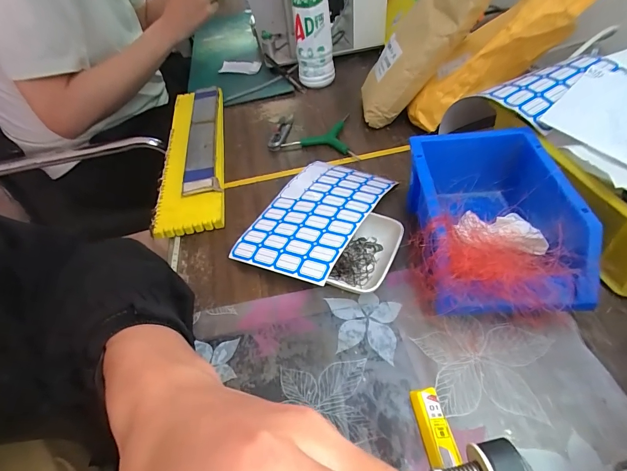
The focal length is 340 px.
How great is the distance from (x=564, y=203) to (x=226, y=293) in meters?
0.314

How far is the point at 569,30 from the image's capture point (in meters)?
0.404

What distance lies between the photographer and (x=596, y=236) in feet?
0.861

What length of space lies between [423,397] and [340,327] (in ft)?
0.407

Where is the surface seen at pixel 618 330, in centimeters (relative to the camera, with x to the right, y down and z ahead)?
(25.2, 7.8, 28.6)

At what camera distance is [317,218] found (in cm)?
37.3

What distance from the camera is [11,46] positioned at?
0.542 meters

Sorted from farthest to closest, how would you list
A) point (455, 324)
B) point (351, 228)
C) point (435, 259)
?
point (351, 228) → point (455, 324) → point (435, 259)

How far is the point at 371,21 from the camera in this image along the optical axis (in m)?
0.744

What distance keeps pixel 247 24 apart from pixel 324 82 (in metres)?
0.450

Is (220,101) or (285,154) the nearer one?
(285,154)

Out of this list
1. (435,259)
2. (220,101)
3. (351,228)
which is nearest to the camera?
(435,259)

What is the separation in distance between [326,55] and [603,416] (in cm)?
61.1

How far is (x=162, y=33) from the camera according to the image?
85.9cm

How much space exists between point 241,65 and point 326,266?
60.0 centimetres

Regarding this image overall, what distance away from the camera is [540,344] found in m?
0.283

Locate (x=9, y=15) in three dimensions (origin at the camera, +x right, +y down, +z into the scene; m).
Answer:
(-0.456, -0.330, 0.518)

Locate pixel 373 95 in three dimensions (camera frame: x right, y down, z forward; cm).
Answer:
(8.9, -20.5, 50.6)

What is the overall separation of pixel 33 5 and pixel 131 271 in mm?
526

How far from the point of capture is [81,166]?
0.807m

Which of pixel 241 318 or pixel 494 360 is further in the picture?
pixel 241 318

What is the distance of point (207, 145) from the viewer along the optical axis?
0.499 meters
